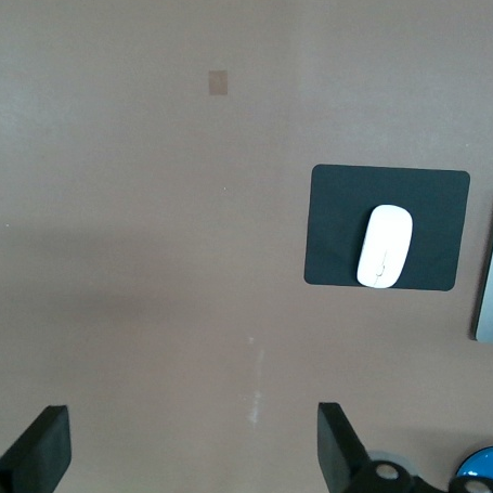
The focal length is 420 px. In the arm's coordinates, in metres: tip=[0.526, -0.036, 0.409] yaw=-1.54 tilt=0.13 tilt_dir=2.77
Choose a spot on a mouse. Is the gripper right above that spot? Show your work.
Mouse: pixel (384, 245)
Going straight down, the gripper lands at: (229, 236)
Gap right in the picture ≈ 0.202 m
Gap up in the picture ≈ -0.011 m
Picture right, in the arm's axes = (cos(yaw), sin(yaw)) = (cos(-1.54), sin(-1.54)) = (0.031, -1.000)
Picture up, in the arm's axes = (-sin(yaw), cos(yaw)) = (1.000, 0.031)
Move = gap right × picture right + gap up × picture up = 0.202 × (0.031, -1.000) + (-0.011) × (1.000, 0.031) = (-0.005, -0.202) m
New position = tip + move = (0.526, -0.036) + (-0.005, -0.202) = (0.521, -0.238) m
Length of the move = √((-0.005)² + (-0.202)²) = 0.202 m
Lined up (within 0.02 m)? 0.202 ≥ 0.02, so no
